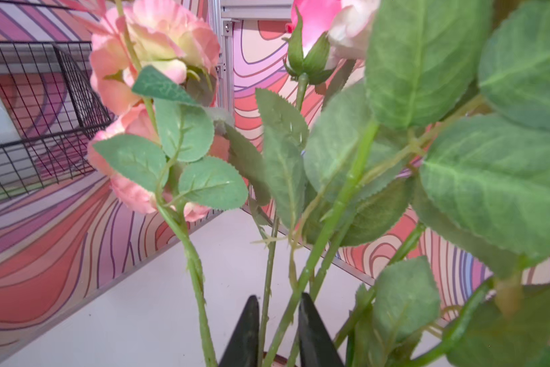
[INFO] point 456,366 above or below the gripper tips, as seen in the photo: below
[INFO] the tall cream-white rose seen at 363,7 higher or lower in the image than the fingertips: higher
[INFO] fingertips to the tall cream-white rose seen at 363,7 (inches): 6
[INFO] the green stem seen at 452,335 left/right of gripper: right
